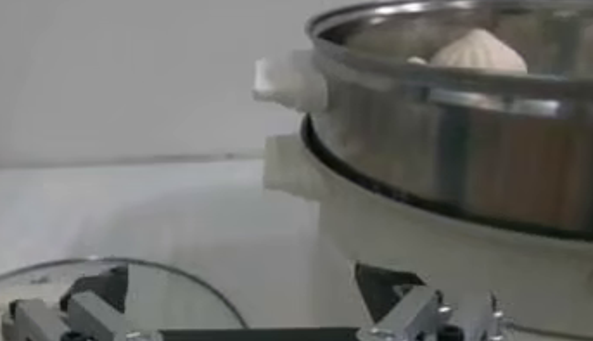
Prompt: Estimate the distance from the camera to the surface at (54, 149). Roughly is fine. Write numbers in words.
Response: seventy-two centimetres

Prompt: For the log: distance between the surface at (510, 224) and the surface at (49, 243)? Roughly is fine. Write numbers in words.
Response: forty-three centimetres

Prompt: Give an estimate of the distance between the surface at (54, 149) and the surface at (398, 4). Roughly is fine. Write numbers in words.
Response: forty-eight centimetres

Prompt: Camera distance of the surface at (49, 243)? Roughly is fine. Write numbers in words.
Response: fifty-four centimetres

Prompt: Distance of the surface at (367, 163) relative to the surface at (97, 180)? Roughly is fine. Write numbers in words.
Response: forty-five centimetres

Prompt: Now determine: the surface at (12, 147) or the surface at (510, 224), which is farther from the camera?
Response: the surface at (12, 147)

